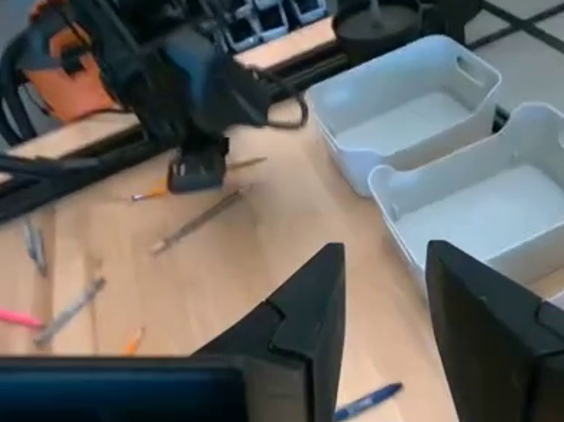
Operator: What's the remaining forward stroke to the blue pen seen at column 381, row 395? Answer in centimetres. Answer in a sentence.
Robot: The forward offset of the blue pen seen at column 381, row 395 from the gripper's fingertips along the approach axis is 19.4 centimeters.
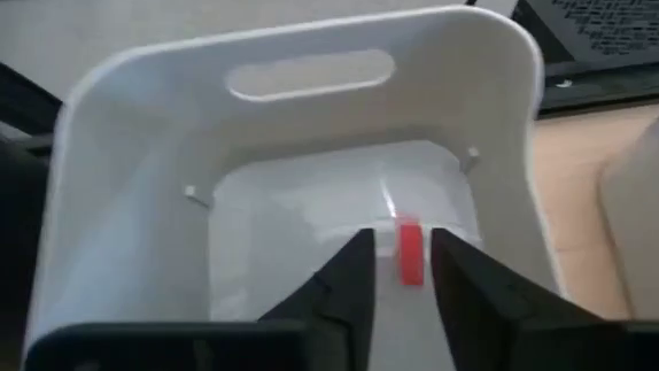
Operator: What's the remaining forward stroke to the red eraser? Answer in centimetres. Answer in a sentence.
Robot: The forward offset of the red eraser from the gripper's fingertips along the approach axis is 4.4 centimeters.
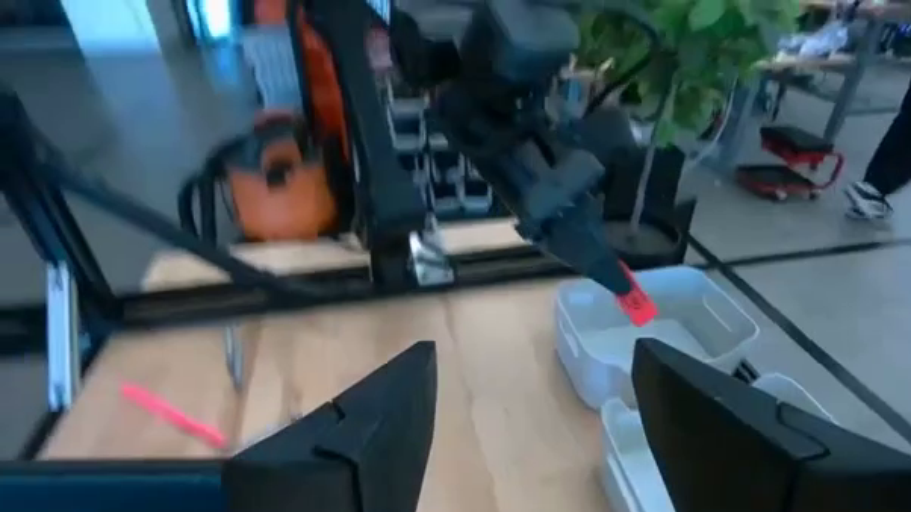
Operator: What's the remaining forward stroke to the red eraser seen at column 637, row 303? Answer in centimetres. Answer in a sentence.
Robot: The forward offset of the red eraser seen at column 637, row 303 from the gripper's fingertips along the approach axis is 24.5 centimeters.
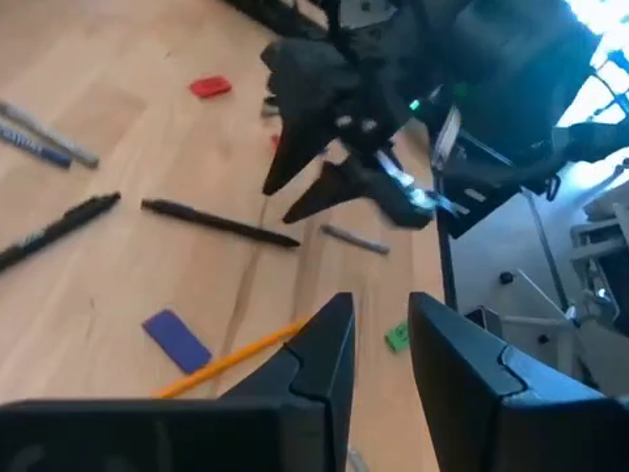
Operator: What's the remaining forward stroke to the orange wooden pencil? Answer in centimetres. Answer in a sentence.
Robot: The forward offset of the orange wooden pencil from the gripper's fingertips along the approach axis is 16.5 centimeters.
